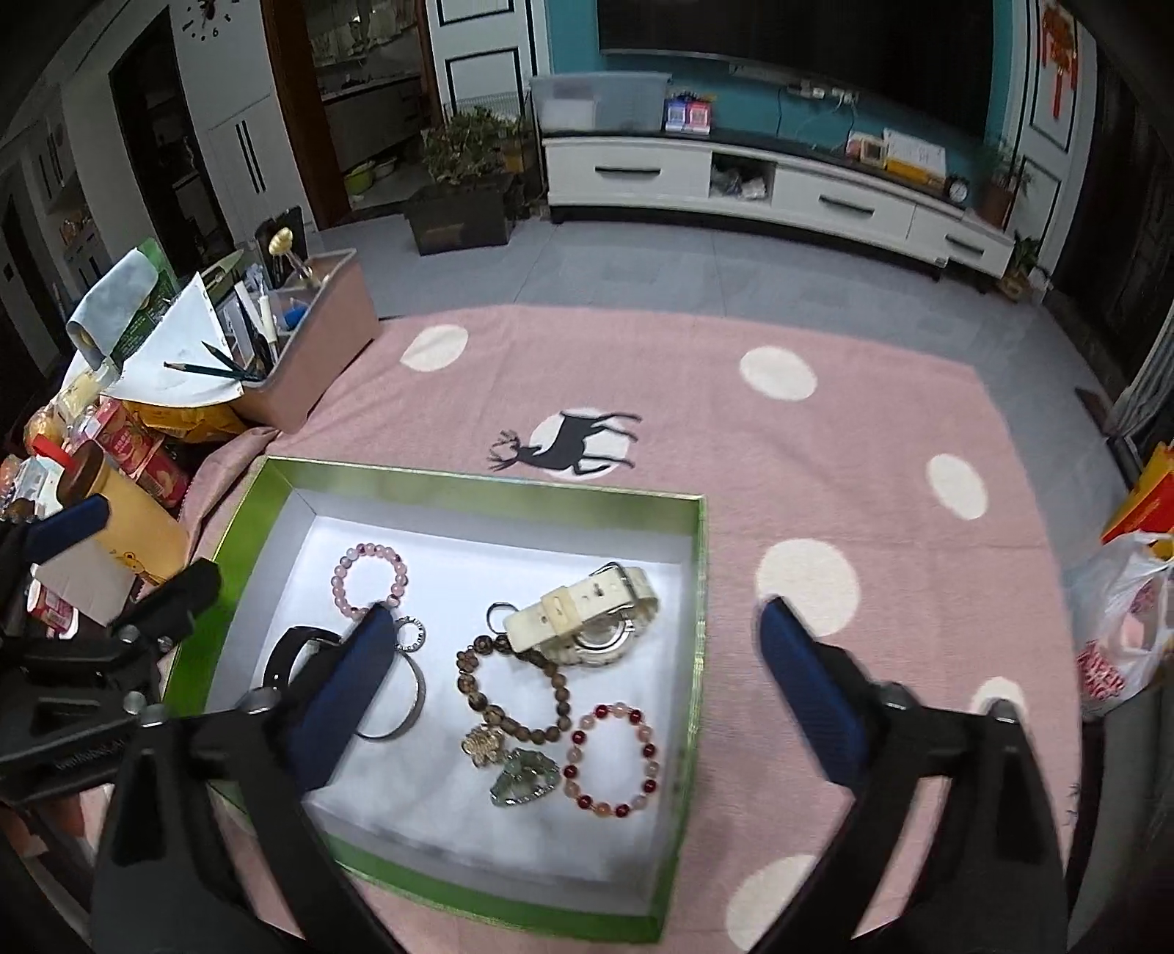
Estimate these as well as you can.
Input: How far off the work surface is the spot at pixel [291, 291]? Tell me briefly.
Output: Relative to the work surface, the height of the spot at pixel [291, 291] is 3.5 inches.
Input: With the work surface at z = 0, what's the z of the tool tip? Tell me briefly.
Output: To bring its tips level with the work surface, the hand must descend 5.1 inches.
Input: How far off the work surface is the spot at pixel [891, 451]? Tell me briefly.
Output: Relative to the work surface, the height of the spot at pixel [891, 451] is 0.0 inches.
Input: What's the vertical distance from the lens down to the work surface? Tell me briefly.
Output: The lens's height over the work surface is 10.0 inches.
